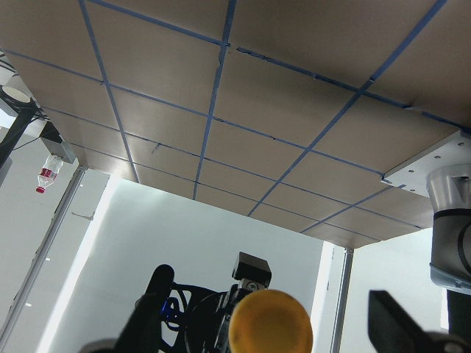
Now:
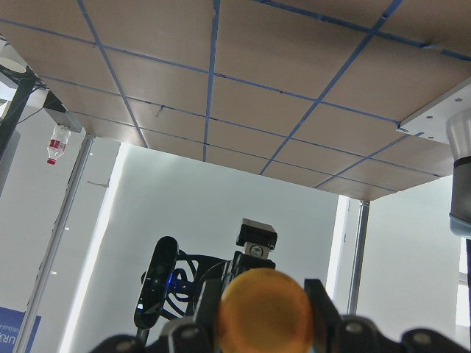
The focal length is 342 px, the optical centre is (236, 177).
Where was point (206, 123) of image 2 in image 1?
[200, 163]
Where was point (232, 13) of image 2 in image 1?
[235, 66]
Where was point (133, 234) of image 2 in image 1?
[113, 270]
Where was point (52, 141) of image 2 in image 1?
[44, 170]
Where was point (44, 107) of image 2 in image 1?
[41, 136]
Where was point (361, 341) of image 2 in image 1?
on the gripper
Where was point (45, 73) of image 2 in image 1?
[49, 105]
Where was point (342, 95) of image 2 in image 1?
[331, 145]
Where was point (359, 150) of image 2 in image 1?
[345, 198]
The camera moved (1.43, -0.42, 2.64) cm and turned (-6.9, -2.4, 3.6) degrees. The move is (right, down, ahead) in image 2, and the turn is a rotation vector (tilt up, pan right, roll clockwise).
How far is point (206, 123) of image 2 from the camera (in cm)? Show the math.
In image 1: (200, 163)
Lens distortion: small
Without the rotation = (200, 163) rotated by (6.9, 2.4, -3.6) degrees = (212, 123)
Parallax in x = 212 − 206 = 6 px, too small to triangulate
Depth ≈ 101.9 cm
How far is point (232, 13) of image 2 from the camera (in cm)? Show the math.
In image 1: (235, 66)
Lens distortion: small
Without the rotation = (235, 66) rotated by (6.9, 2.4, -3.6) degrees = (241, 18)
Parallax in x = 241 − 232 = 9 px, too small to triangulate
Depth ≈ 54.1 cm
